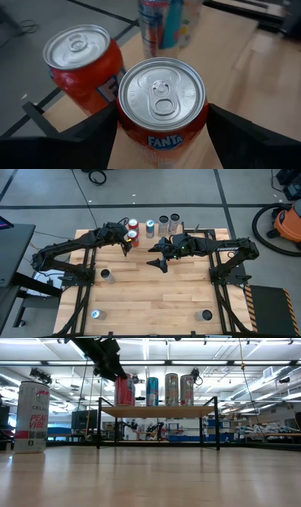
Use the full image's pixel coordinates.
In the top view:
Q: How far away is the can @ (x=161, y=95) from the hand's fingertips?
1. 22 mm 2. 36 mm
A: 1
